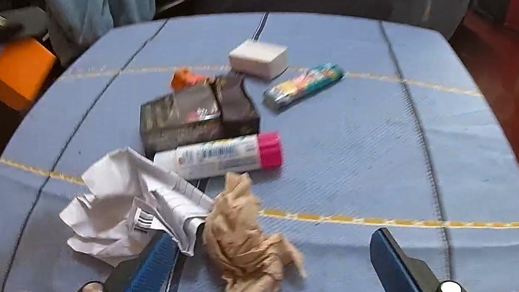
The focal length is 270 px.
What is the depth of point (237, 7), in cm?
61.5
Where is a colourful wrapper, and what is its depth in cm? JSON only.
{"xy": [303, 85], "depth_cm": 22.8}
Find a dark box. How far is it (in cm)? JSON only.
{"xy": [198, 114], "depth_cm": 19.2}
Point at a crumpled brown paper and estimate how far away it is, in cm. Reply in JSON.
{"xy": [247, 239], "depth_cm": 12.4}
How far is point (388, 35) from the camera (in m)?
0.310
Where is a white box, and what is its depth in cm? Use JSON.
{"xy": [258, 57], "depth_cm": 24.5}
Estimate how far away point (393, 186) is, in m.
0.171
